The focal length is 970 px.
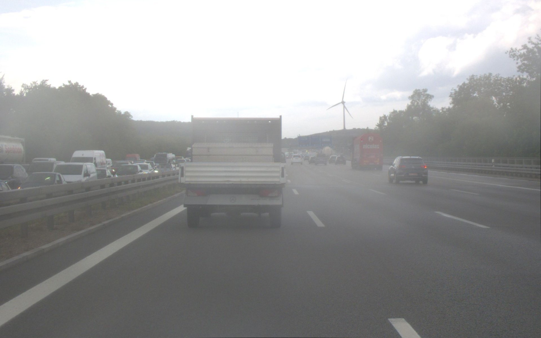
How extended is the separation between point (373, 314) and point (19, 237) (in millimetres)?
9693

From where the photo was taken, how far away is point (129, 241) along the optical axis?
16823mm

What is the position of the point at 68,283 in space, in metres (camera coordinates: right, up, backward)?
(-2.34, -1.38, -11.31)

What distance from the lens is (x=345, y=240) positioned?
56.8 feet

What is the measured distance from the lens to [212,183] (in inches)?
679

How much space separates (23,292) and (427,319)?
4410 millimetres

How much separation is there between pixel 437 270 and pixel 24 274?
5.32 meters

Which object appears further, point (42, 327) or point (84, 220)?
point (84, 220)

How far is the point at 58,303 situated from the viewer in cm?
981

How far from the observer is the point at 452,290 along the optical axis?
35.9ft

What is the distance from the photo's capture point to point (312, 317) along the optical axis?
9.13 metres

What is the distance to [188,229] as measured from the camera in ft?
59.0

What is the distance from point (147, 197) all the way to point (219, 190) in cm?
1087

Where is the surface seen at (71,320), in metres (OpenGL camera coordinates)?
(-1.82, -1.41, -8.88)

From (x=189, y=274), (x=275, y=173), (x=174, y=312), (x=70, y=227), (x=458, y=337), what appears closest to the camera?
(x=458, y=337)

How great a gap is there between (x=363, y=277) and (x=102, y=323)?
421cm

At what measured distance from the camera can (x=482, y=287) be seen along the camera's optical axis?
11.1m

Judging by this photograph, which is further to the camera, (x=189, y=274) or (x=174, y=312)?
(x=189, y=274)

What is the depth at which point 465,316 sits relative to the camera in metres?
9.11

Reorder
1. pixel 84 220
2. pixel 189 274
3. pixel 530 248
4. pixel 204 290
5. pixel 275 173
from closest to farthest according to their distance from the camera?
pixel 204 290 → pixel 189 274 → pixel 530 248 → pixel 275 173 → pixel 84 220

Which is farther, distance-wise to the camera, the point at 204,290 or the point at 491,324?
the point at 204,290

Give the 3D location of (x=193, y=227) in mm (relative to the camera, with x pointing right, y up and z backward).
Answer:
(-1368, -1122, -17555)

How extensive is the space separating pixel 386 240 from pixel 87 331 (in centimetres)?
972
